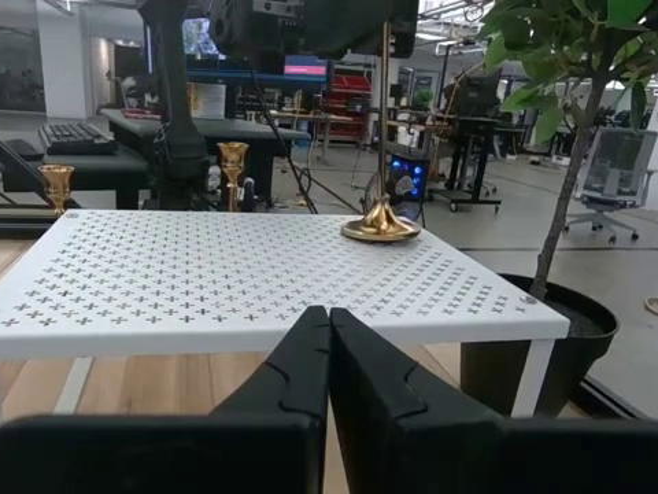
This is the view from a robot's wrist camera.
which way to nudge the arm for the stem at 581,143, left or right right
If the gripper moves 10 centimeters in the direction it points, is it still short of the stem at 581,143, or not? yes
